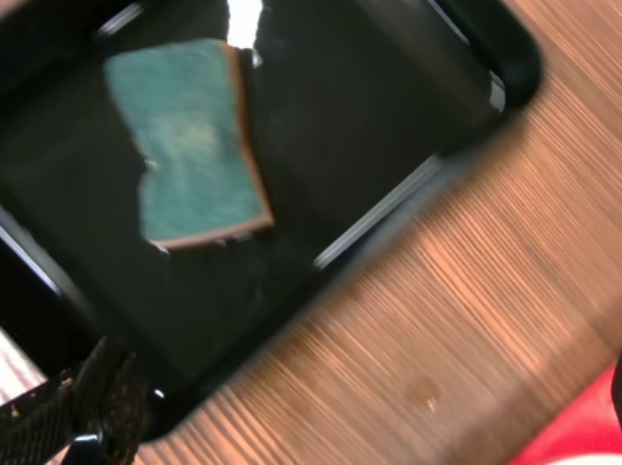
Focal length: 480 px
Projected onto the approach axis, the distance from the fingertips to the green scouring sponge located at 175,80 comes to 15.2 cm.
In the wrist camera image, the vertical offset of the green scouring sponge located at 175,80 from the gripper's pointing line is 2.7 cm up.
